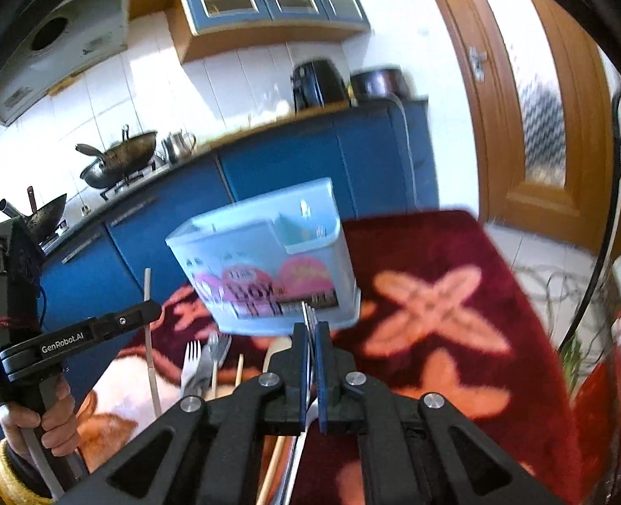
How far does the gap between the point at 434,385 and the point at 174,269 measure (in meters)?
0.726

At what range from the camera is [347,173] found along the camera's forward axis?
3.264ft

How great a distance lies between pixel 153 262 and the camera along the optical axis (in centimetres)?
63.8

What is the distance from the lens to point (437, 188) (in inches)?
57.89

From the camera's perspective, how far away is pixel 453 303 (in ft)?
0.778

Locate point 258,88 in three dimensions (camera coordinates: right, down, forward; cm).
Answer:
(-27.8, -89.6, 115.4)

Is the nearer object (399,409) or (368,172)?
(399,409)

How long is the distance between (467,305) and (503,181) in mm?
1334

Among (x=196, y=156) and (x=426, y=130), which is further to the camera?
(x=426, y=130)

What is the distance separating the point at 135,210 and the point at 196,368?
53.1 centimetres

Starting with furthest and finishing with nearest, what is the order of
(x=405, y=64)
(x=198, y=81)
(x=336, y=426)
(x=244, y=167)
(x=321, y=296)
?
1. (x=405, y=64)
2. (x=198, y=81)
3. (x=244, y=167)
4. (x=321, y=296)
5. (x=336, y=426)

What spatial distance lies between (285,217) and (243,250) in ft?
0.223

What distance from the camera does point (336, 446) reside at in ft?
0.474

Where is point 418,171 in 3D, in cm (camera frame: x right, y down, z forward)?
(61.1, -46.2, 129.6)

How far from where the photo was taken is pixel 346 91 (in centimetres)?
109.4

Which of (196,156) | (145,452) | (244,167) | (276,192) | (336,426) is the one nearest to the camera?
(145,452)

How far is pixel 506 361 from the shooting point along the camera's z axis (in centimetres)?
15.2

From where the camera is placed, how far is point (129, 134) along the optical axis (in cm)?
85.2

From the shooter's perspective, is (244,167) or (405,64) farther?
(405,64)

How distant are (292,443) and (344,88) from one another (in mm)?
1350

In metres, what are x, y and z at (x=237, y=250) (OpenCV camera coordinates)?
(-0.070, -0.003, 0.235)

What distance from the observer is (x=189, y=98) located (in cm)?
97.2

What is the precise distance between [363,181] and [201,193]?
677mm
